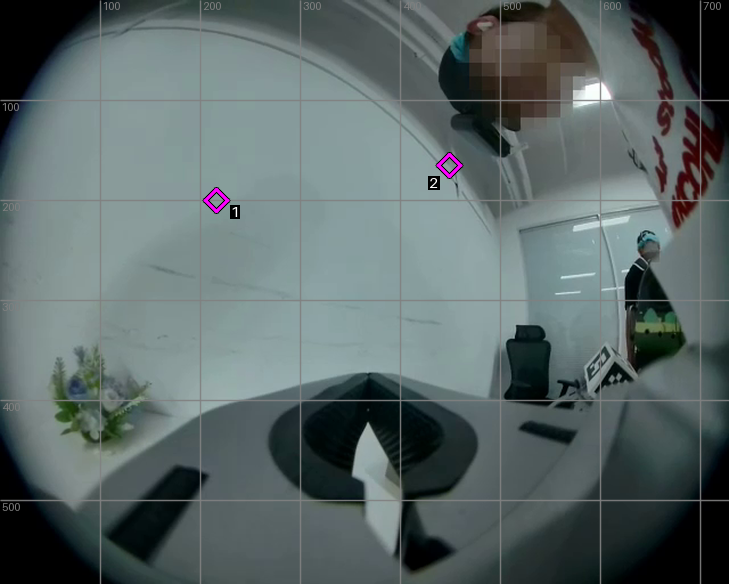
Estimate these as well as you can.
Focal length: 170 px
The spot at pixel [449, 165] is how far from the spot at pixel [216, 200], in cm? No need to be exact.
It's about 159cm.
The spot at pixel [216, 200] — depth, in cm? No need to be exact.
Maybe 28cm.
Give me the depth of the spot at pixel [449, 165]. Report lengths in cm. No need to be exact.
I'd say 116cm.
